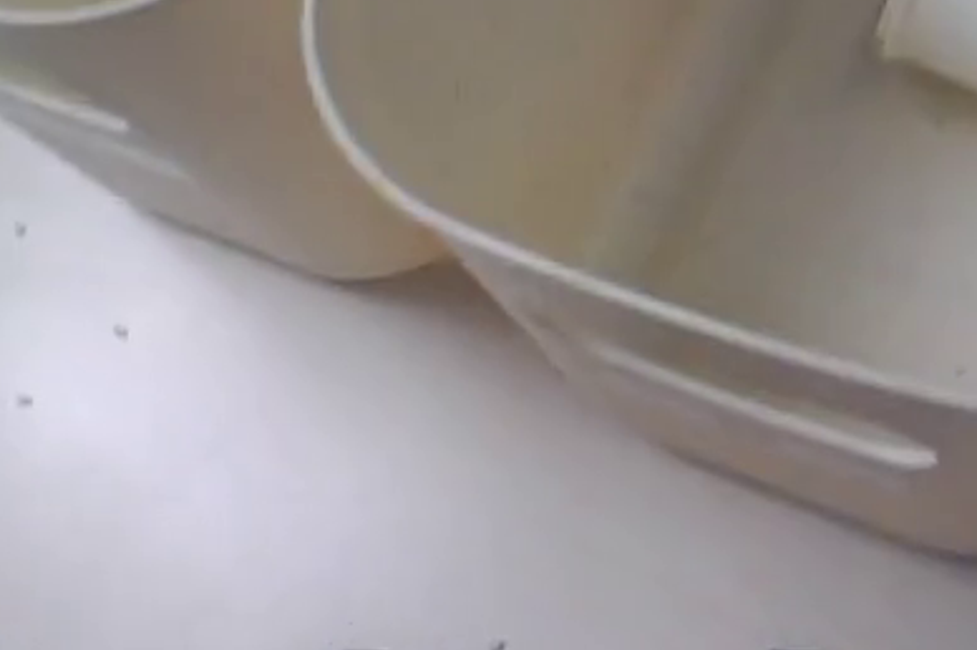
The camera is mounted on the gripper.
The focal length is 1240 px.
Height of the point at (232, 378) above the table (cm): 0.0
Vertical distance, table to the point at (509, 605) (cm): 0.0
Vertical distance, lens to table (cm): 30.3
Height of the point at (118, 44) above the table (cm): 13.6
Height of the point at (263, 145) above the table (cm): 9.0
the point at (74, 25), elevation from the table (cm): 14.3
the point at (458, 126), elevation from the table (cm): 9.0
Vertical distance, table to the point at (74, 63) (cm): 13.1
